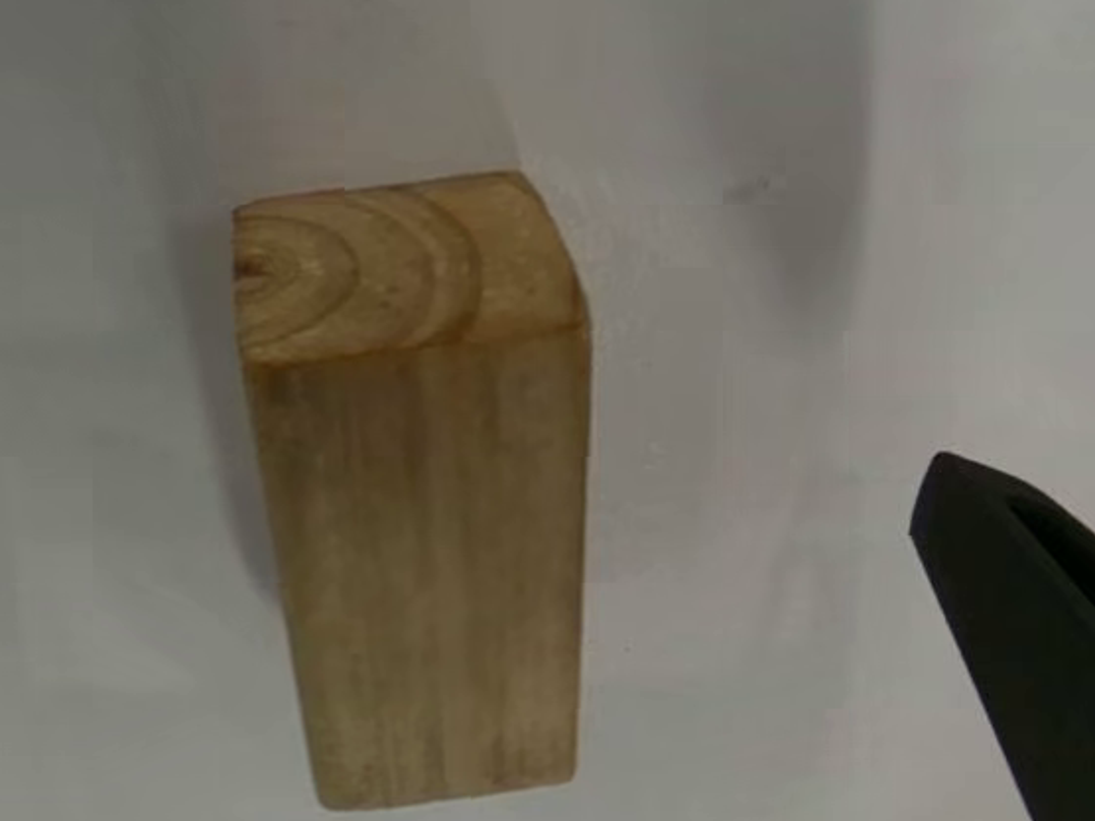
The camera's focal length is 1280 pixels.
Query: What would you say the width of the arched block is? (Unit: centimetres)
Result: 2.9
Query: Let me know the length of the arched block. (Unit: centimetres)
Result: 6.4
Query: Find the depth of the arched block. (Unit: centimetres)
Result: 11.3
